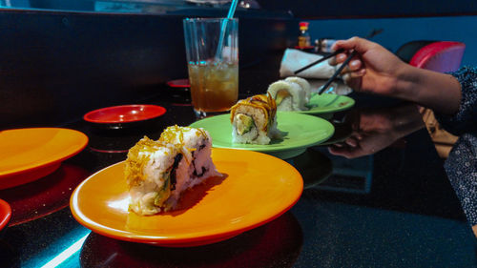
How far are the drinking glass at 212,63 and the red plate at 124,113 from each other? Tell me briefly. -> About 5.0 inches.
How far are the spot at pixel 17,75 and the orange plate at 197,207 from each other? Tell me briefly. -> About 12.4 inches.
How far are the spot at pixel 172,33 and the spot at pixel 455,225 from each other? Tell me briefly. -> About 23.1 inches.
camera to the drinking glass at 212,63 distance pls
Tell me briefly. -> About 20.5 inches from the camera.
Which is nearer to us in this shot, the orange plate at 197,207 or the red plate at 124,113? Tell me briefly. -> Closer: the orange plate
Need the closer of the spot at pixel 17,75 and the spot at pixel 455,225 to the camera. Tell me briefly. -> That's the spot at pixel 455,225.
Of the spot at pixel 56,101 and the spot at pixel 172,33, which sits deeper in the scene? Tell me briefly. -> The spot at pixel 172,33 is further.
